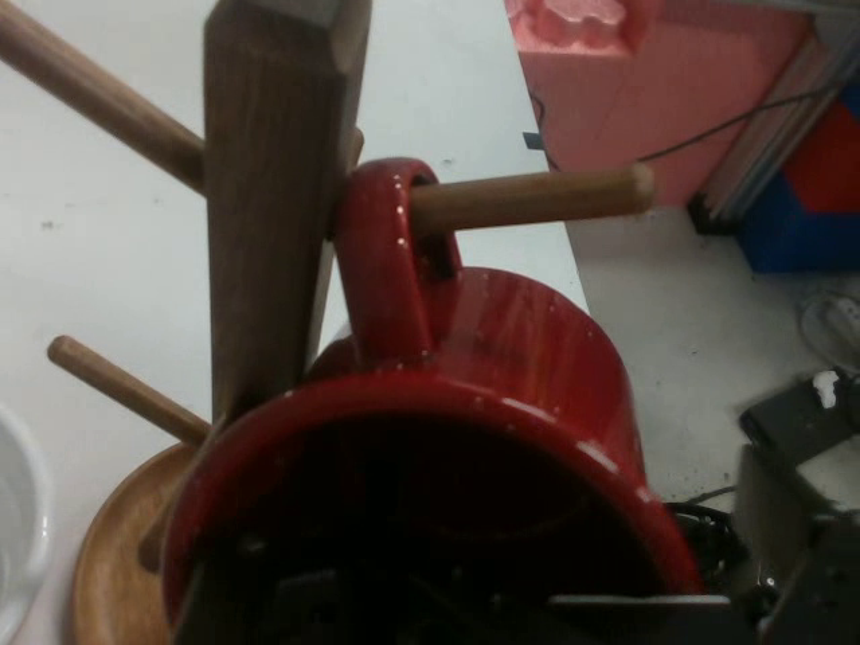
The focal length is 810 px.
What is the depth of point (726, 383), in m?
1.261
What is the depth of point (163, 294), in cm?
47.8
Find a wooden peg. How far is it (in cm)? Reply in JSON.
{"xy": [531, 200], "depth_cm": 14.6}
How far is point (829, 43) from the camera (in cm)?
113.8
